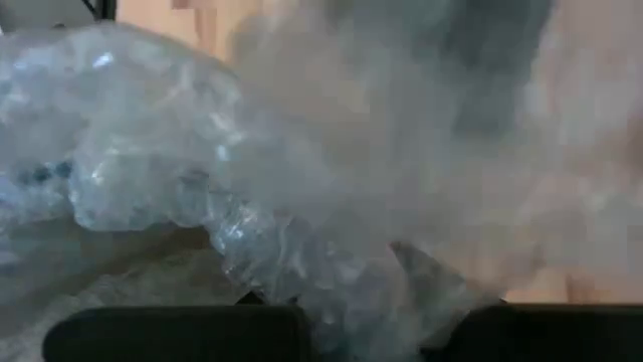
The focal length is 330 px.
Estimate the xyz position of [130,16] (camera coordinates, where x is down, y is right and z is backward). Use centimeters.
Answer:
(-15.5, -17.7, -30.2)

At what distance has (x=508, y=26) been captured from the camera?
28.5 cm

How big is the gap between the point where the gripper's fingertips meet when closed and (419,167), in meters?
0.184

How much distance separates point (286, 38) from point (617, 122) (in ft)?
0.960

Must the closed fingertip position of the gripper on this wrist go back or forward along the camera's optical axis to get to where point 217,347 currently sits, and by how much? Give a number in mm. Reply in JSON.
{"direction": "back", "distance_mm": 74}

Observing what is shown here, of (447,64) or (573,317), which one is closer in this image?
(573,317)

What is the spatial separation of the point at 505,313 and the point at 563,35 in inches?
13.58

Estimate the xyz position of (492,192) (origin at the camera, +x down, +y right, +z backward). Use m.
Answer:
(0.008, 0.144, -0.270)

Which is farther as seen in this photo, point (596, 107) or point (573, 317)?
point (596, 107)

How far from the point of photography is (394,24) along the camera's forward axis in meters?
0.286

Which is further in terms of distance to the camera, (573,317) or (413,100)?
(413,100)

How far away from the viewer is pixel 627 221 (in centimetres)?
26.4

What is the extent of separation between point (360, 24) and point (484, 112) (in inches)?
5.25

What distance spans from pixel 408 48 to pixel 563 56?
0.135 meters

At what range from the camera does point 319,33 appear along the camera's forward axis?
0.291 meters

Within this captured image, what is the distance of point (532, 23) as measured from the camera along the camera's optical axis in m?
0.285

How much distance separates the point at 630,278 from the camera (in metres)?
0.259

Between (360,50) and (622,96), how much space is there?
0.745 feet

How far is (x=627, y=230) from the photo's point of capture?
26.3cm

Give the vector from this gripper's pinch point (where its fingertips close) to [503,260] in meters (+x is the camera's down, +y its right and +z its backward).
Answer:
(0.045, 0.140, -0.155)

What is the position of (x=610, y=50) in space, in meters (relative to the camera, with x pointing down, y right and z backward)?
(-0.115, 0.253, -0.282)

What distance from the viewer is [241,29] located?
0.296 metres

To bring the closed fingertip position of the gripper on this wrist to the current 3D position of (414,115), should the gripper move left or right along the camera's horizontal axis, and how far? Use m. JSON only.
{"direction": "right", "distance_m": 0.072}

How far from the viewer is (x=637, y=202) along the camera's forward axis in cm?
26.5

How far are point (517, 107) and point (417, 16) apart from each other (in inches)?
4.62
